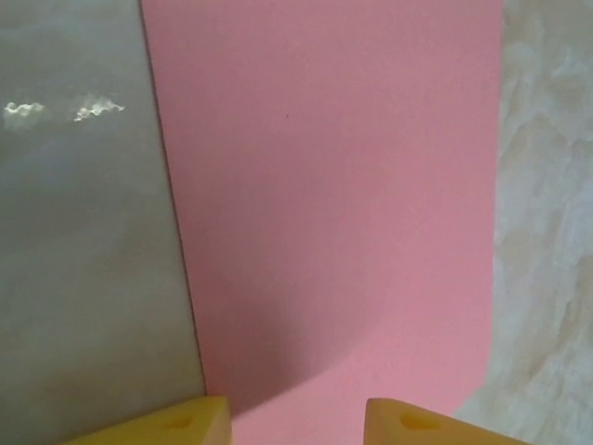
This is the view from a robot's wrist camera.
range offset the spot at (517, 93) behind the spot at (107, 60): 69 mm
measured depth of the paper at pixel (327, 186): 99 mm
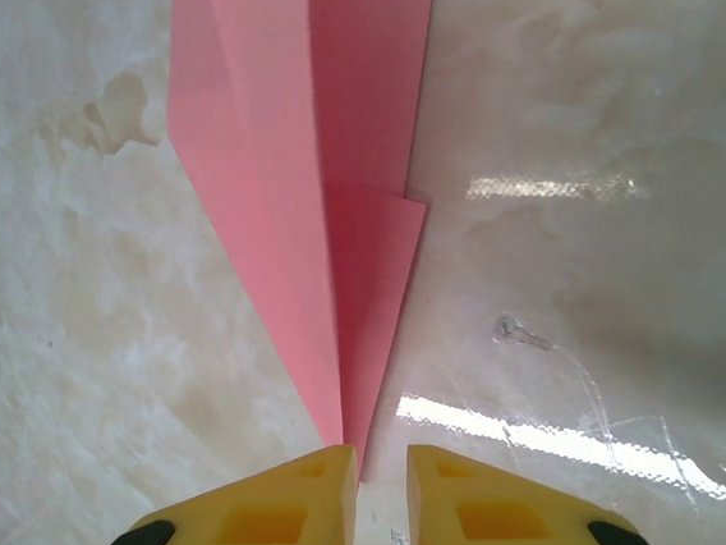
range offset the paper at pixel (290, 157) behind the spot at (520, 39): 30 mm
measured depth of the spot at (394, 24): 120 mm
